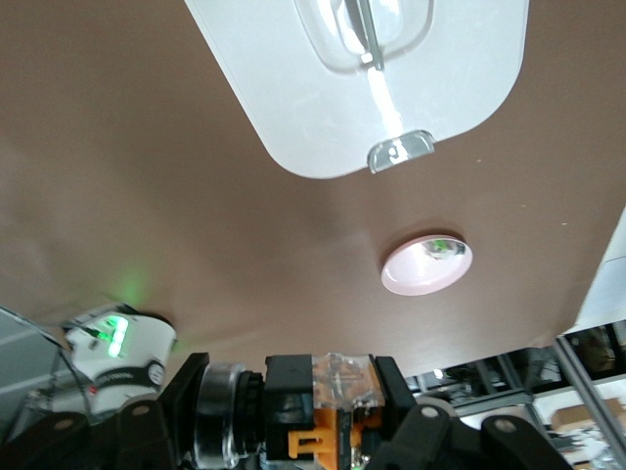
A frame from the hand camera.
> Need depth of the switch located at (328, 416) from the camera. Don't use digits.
Five inches.
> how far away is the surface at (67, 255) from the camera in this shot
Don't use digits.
Twenty-five inches.
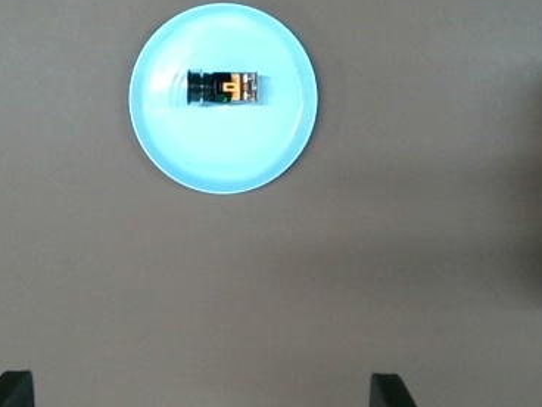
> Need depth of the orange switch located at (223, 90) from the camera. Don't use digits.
Twenty-one inches.
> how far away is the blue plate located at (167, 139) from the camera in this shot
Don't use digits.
Twenty-three inches.
